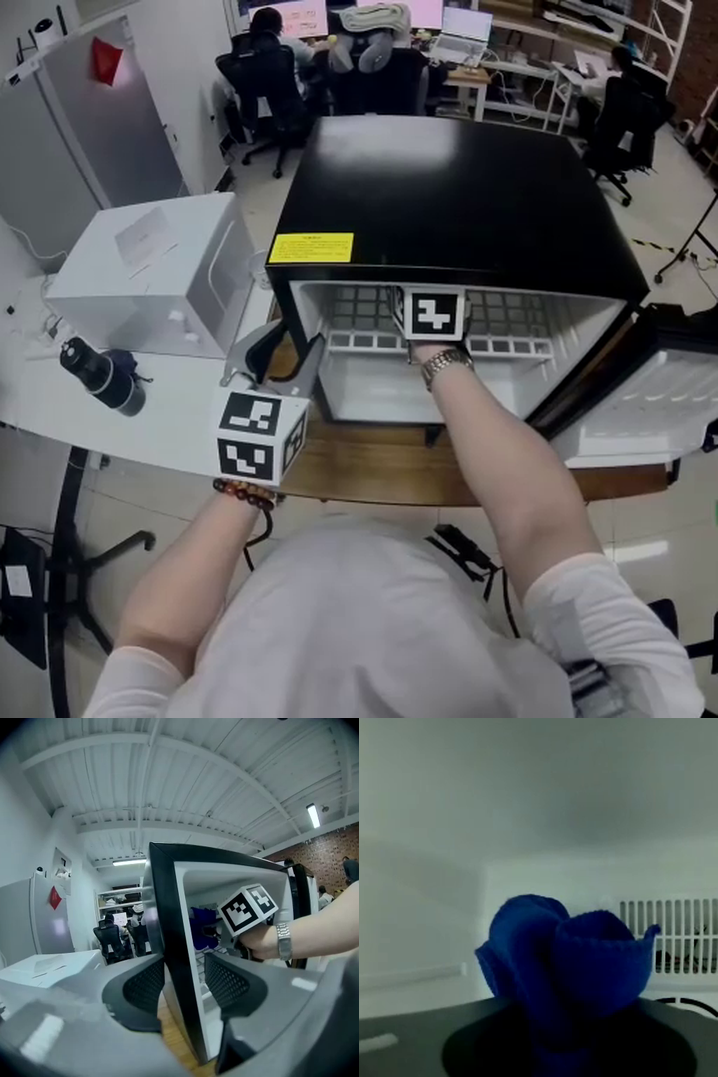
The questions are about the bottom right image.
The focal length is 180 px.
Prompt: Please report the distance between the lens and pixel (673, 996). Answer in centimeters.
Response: 8.0cm

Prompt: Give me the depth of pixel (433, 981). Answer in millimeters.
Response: 138mm

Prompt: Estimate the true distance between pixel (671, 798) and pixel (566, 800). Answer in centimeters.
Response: 5.0cm

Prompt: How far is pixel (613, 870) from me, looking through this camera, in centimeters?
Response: 11.2cm

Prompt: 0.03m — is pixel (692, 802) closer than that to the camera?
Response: No

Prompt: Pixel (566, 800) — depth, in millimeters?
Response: 78mm

